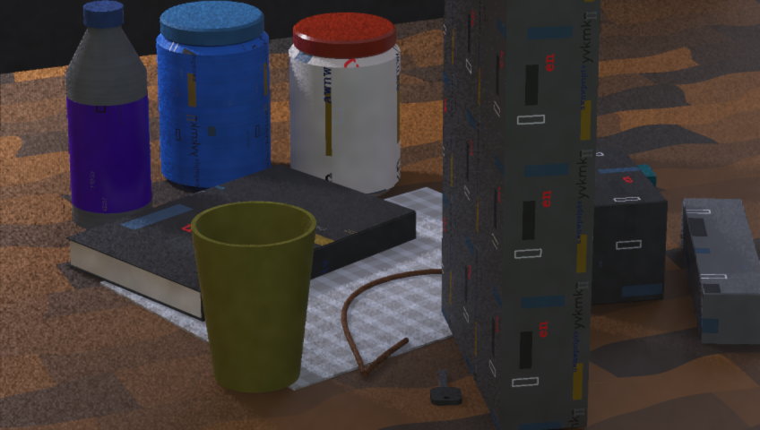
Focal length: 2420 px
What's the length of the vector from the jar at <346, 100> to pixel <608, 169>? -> approx 0.23 m
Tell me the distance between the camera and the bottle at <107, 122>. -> 1.82 m.
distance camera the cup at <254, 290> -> Maybe 1.55 m.
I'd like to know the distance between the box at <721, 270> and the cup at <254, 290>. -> Around 0.34 m.
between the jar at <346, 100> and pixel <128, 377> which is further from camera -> The jar at <346, 100>.
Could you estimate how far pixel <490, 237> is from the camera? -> Depth: 1.52 m.
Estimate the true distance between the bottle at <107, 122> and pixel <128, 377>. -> I'd say 0.28 m.
